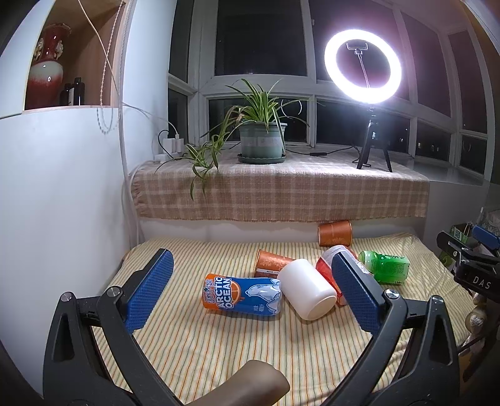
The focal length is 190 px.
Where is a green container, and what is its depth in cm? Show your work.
Pixel: (259, 143)
Edges: (240, 140), (281, 140)
Size in the image = 281 - 240 = 41 px
True size ≈ 11.9 cm
Depth = focal length * true size / size in the image = 190 * 11.9 / 41 = 55.1 cm
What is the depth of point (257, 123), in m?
0.496
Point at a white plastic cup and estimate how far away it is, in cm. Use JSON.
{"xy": [306, 289], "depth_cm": 26.5}
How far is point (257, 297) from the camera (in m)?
0.263
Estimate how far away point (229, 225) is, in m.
0.506
